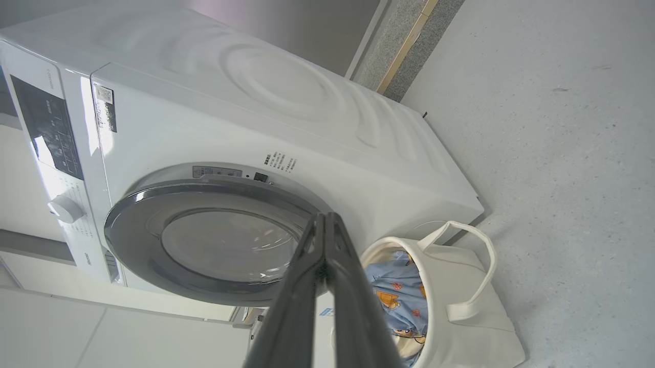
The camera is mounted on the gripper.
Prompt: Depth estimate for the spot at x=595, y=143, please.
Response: 15.1 inches

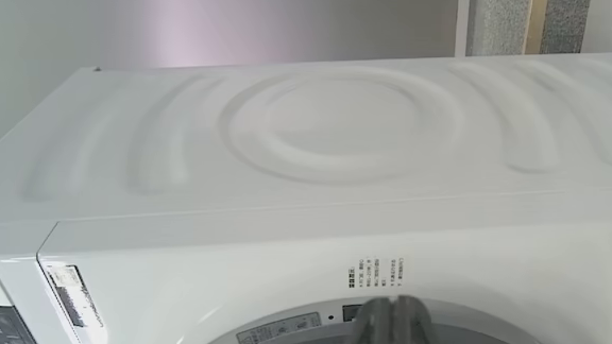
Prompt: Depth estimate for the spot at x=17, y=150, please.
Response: 23.7 inches

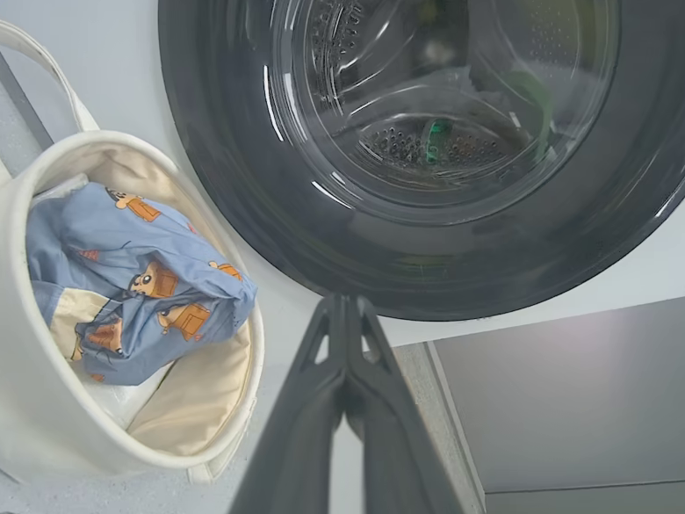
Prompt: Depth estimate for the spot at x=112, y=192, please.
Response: 14.0 inches

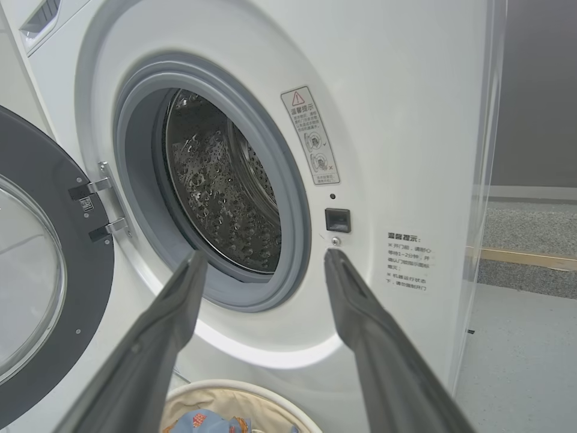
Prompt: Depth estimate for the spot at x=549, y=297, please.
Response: 30.6 inches

